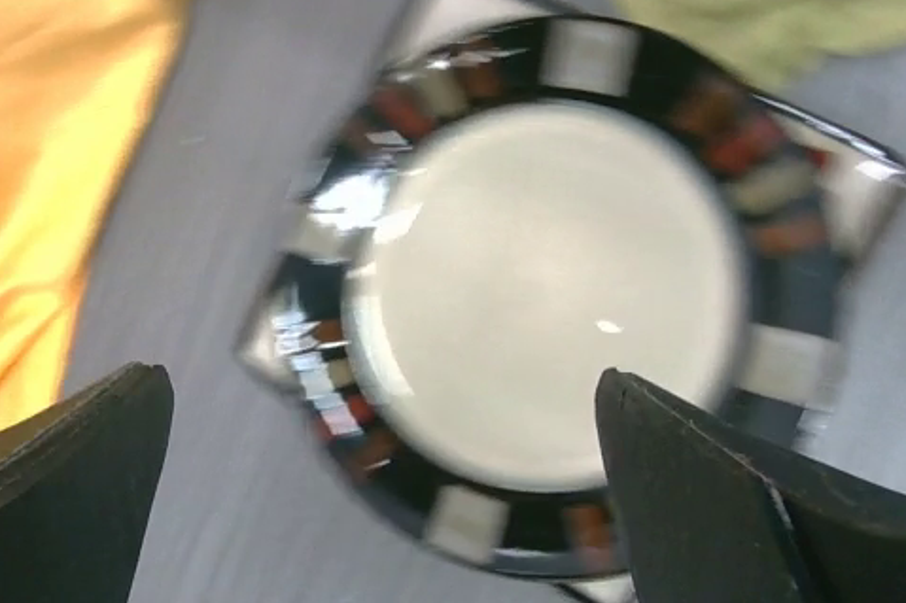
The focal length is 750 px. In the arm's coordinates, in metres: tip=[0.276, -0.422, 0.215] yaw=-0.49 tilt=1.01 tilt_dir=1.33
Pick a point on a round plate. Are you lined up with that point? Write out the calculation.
Round plate: at (555, 203)
Where the gripper would land if it went straight down: (538, 371)
Offset right in the picture ≈ 0.010 m
Offset up in the picture ≈ 0.071 m
Picture right, in the arm's axes = (cos(yaw), sin(yaw)) = (cos(-0.49), sin(-0.49)) = (0.882, -0.471)
Picture up, in the arm's axes = (-sin(yaw), cos(yaw)) = (0.471, 0.882)
Move = offset right × picture right + offset up × picture up = 0.010 × (0.882, -0.471) + 0.071 × (0.471, 0.882) = (0.042, 0.058) m
Target = tip + move = (0.276, -0.422) + (0.042, 0.058) = (0.318, -0.364) m
Distance to move = √(0.042² + 0.058²) = 0.072 m
Lined up (within 0.02 m)? 0.072 ≥ 0.02, so no
